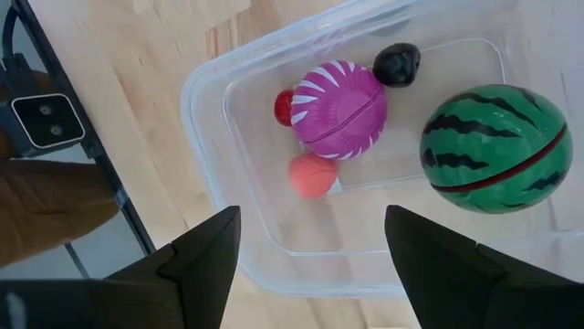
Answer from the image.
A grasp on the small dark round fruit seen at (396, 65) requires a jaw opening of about 23 mm.
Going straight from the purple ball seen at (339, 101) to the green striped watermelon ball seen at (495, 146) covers 72 mm.
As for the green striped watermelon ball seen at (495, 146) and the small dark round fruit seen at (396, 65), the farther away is the small dark round fruit.
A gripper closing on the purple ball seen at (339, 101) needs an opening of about 53 mm.
